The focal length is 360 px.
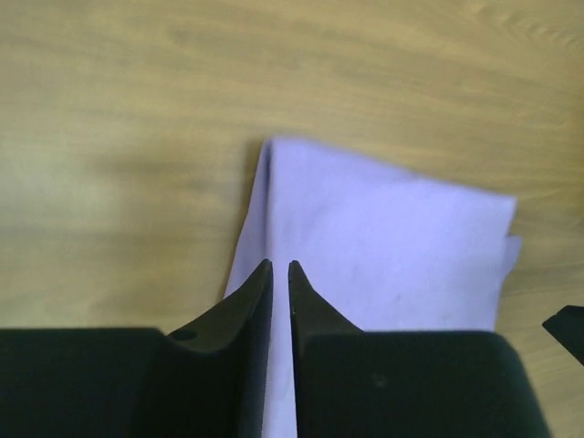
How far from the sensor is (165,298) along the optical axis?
0.757ft

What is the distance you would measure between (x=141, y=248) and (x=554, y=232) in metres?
0.403

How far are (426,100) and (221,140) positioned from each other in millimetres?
173

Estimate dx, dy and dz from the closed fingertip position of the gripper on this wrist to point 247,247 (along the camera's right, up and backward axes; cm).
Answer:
(-2.5, 0.2, -9.5)

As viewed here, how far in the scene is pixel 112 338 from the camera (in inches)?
1.30

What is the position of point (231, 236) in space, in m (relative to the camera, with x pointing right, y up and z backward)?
(-0.043, -0.009, -0.242)

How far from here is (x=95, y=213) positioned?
0.209m

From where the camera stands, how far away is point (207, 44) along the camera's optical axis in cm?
22.2

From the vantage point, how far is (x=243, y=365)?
0.227 feet

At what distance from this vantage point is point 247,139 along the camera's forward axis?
0.239 metres

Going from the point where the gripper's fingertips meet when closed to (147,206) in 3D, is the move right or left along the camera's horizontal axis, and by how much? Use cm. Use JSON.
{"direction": "left", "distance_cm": 8.4}

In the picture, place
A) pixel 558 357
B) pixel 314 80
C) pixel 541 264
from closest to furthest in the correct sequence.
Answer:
pixel 314 80, pixel 541 264, pixel 558 357

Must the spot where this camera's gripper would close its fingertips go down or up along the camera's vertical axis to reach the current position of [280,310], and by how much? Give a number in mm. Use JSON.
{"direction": "down", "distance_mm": 44}

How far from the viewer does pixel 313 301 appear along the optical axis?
0.097 m

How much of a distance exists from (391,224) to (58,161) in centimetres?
22.8

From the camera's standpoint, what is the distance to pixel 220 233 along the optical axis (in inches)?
9.42

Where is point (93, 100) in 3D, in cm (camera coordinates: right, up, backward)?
(-11.5, 7.0, -20.2)

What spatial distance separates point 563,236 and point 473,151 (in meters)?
0.167

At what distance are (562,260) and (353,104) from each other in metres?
0.307

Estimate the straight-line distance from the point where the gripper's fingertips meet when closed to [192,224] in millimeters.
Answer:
103

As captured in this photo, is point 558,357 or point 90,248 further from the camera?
point 558,357

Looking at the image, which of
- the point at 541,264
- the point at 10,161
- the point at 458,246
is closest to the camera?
the point at 10,161

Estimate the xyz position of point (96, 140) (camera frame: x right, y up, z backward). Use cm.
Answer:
(-11.5, 4.8, -20.5)

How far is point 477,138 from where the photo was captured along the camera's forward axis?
31.8cm

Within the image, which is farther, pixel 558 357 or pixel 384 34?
pixel 558 357

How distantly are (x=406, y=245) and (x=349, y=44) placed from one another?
0.161m

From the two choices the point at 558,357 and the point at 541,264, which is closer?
the point at 541,264
